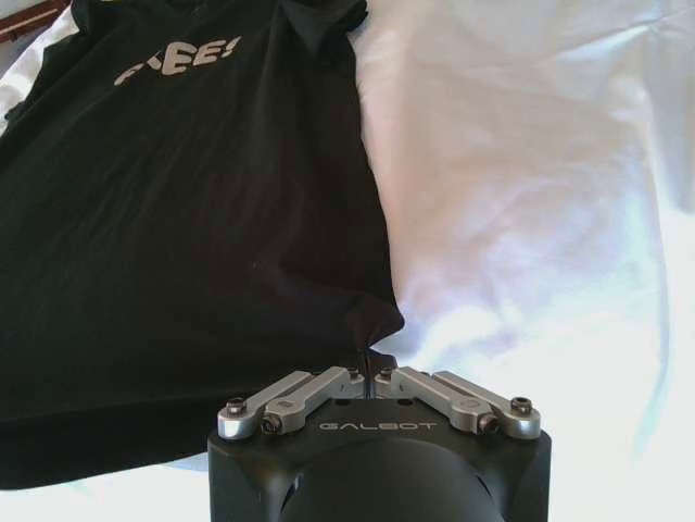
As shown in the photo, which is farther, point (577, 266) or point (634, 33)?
point (634, 33)

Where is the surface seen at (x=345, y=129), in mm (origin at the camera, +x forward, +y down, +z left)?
(352, -111, -3)

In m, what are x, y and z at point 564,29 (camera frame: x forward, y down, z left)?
(0.339, -0.188, -0.179)

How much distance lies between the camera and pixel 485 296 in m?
0.25

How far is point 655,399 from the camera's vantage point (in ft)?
0.69

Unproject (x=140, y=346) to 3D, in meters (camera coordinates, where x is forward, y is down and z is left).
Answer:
(0.295, 0.058, 0.140)

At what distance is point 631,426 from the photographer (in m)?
0.21

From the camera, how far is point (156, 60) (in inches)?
20.78

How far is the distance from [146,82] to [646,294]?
536 millimetres

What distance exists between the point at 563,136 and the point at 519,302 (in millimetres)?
130

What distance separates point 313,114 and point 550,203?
213mm

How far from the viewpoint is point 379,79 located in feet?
1.21

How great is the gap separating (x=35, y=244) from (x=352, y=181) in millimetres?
298

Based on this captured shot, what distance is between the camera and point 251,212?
12.91 inches

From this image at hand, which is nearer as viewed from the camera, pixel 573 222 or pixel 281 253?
pixel 573 222

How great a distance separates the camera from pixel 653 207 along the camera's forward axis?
0.25 m

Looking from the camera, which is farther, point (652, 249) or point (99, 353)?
point (99, 353)

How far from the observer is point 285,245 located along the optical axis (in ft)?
0.97

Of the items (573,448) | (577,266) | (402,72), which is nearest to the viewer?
(573,448)

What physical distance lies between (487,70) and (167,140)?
298mm

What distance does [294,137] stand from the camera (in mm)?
358

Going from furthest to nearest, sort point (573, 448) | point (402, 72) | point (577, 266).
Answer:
1. point (402, 72)
2. point (577, 266)
3. point (573, 448)

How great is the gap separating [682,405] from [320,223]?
228 millimetres
